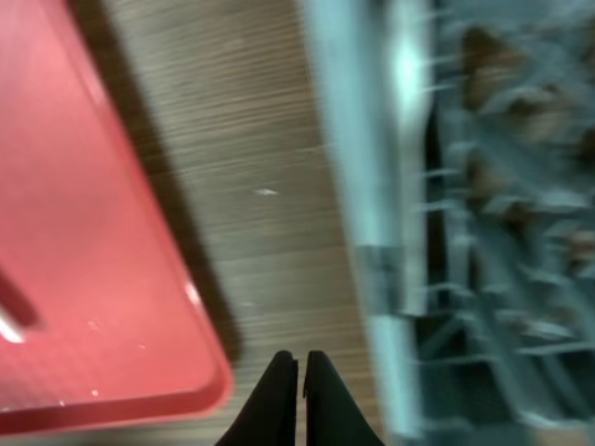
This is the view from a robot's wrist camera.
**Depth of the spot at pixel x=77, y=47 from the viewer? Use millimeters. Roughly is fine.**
193 mm

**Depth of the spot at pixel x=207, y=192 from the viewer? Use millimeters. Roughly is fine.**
232 mm

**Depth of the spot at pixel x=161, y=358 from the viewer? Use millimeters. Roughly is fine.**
297 mm

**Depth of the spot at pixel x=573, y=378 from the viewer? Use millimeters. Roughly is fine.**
240 mm

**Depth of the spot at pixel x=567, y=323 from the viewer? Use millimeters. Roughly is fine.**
238 mm

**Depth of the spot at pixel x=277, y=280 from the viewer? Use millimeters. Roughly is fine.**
259 mm

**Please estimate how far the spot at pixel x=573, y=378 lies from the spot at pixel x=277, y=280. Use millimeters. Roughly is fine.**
190 mm

